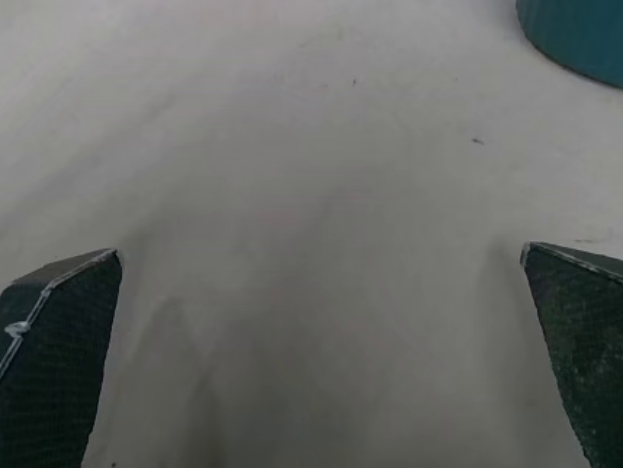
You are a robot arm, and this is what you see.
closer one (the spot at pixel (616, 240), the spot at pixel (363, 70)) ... the spot at pixel (616, 240)
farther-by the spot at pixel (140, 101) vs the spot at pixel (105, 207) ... 1 inch
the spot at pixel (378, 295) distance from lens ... 4 inches
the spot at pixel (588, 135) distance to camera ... 5 inches
